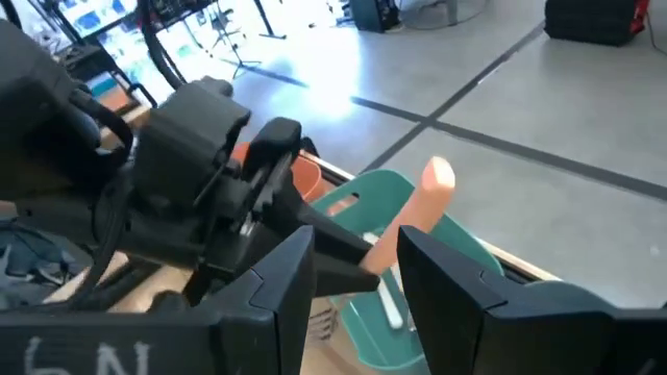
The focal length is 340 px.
Q1. What's the approach distance from the fingertips to the teal bin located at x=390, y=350 in centimeters? A rough figure will do.
A1. About 25cm

Q2. Report the teal bin's offset above or below the gripper's aim line in the gripper frame. In centimeters, please. A rough figure will do.
A2. Down: 30cm

Q3. How far does the teal bin sit to either side of the jaws in centimeters? A rough figure will do.
A3. Right: 6cm

